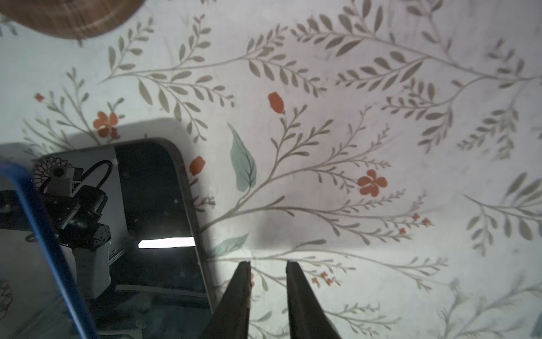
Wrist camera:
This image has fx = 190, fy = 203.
Question: Can you estimate how far the spot at (254, 143) is from the spot at (250, 19)?
[1] 0.029 m [2] 0.052 m
Answer: 2

Question: Estimate the distance from the camera to the spot at (266, 221).
[1] 0.035 m [2] 0.073 m [3] 0.105 m [4] 0.051 m
Answer: 3

Question: How far is the spot at (180, 203) from where the picture was taken?
[1] 0.096 m [2] 0.049 m [3] 0.013 m [4] 0.025 m
Answer: 1

